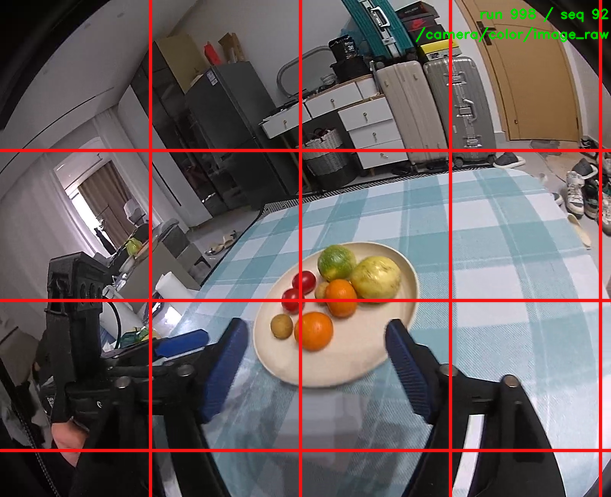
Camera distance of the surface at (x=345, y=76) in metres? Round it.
1.31 m.
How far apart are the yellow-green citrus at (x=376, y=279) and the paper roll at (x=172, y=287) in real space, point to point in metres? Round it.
0.62 m.
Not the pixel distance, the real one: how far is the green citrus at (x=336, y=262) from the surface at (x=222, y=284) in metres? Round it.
0.28 m.
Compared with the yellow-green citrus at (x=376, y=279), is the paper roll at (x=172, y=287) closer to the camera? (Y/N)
N.
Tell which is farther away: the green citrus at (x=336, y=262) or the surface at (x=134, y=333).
The surface at (x=134, y=333).
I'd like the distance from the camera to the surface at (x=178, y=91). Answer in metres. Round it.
1.72 m.
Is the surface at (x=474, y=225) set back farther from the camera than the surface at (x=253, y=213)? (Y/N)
N.
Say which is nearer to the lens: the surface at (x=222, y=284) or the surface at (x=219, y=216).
The surface at (x=222, y=284).
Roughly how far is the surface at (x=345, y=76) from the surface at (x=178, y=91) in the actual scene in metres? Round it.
1.86 m.
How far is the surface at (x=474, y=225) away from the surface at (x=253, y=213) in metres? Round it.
2.37 m.
